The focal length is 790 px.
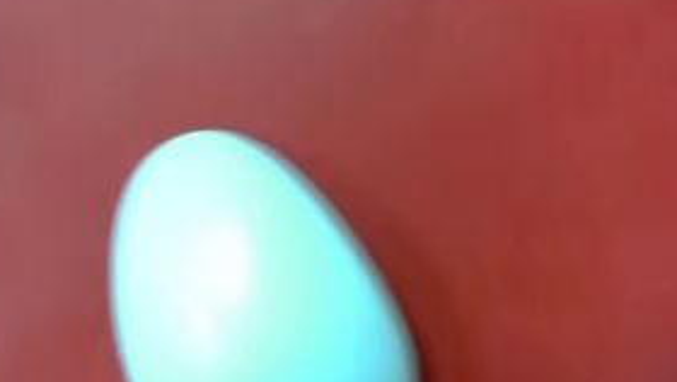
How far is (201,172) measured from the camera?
9.4 cm

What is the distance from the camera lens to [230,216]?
0.302 ft

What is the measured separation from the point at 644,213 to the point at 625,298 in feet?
0.04

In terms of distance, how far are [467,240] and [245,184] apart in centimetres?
2.9

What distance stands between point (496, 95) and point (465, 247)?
0.02 meters

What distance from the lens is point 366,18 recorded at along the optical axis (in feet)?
0.33

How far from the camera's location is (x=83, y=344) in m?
0.11

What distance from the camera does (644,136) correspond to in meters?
0.10

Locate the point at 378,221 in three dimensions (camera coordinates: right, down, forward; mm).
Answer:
(5, 4, 101)

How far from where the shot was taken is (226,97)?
10.3 centimetres

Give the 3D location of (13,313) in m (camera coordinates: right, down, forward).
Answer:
(-0.045, 0.017, 0.107)

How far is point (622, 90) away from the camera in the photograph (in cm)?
9.7

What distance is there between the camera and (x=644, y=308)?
9.8 cm

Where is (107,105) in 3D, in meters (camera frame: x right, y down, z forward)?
(-0.031, -0.012, 0.105)

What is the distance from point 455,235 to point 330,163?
1.8 cm

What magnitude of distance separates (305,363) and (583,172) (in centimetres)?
4.1

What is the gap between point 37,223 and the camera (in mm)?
107

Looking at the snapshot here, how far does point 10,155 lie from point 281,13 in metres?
0.04
